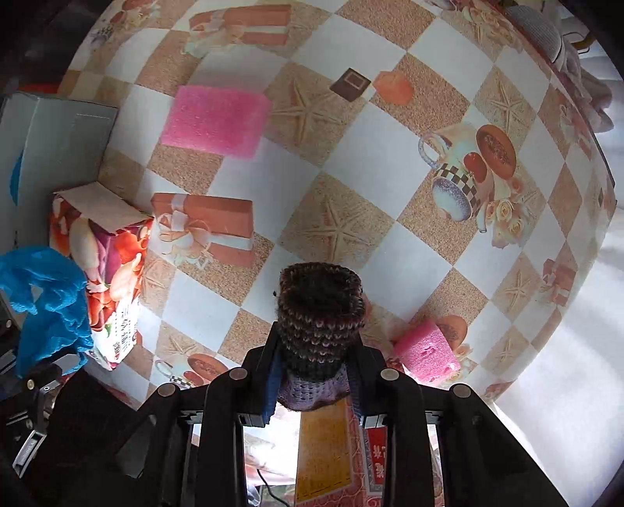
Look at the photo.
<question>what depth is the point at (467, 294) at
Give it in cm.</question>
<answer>roughly 18.7 centimeters</answer>
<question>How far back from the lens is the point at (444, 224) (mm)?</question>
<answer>roughly 166 millimeters</answer>
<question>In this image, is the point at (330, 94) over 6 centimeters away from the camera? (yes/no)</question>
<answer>yes</answer>
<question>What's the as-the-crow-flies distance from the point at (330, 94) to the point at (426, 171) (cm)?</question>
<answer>roughly 8.7 centimeters</answer>
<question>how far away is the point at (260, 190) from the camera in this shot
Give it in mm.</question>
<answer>roughly 160 millimeters</answer>
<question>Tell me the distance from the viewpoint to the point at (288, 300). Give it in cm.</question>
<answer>roughly 9.3 centimeters</answer>
